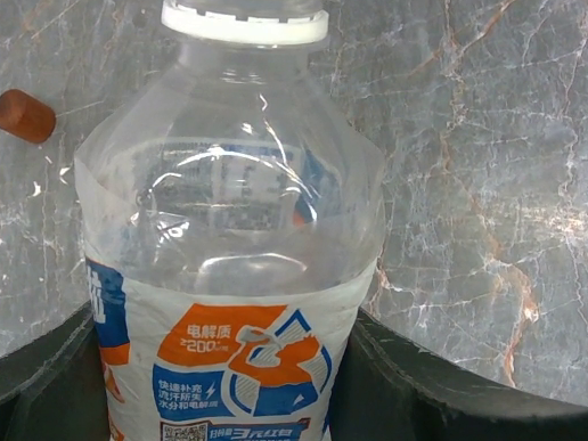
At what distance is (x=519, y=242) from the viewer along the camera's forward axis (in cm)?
24.7

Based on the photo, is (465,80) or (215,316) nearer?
(215,316)

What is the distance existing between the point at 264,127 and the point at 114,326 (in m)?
0.05

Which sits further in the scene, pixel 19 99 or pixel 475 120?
pixel 19 99

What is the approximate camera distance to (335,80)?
0.937ft

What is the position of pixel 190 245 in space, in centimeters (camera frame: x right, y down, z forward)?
(-1.8, 0.4, 8.3)

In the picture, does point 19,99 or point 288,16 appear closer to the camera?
point 288,16

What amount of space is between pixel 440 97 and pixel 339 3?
0.08 m

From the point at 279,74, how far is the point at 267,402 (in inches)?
2.60

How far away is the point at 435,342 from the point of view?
0.25 metres

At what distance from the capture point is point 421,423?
2.78 inches

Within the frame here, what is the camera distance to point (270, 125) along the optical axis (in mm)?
85

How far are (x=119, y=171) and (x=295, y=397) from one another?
59mm

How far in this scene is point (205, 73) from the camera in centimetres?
8.5

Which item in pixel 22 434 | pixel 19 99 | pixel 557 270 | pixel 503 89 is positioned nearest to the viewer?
pixel 22 434

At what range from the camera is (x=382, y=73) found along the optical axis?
0.28 metres

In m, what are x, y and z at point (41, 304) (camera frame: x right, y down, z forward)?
(-0.167, 0.056, 0.304)

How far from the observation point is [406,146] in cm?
26.8

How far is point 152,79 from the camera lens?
317 millimetres

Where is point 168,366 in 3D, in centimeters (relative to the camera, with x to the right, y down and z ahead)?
(-2.4, 2.8, 9.2)

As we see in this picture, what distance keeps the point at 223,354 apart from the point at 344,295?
2.5 centimetres

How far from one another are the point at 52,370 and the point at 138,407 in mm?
26

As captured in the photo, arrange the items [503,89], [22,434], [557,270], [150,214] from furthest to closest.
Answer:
1. [503,89]
2. [557,270]
3. [150,214]
4. [22,434]
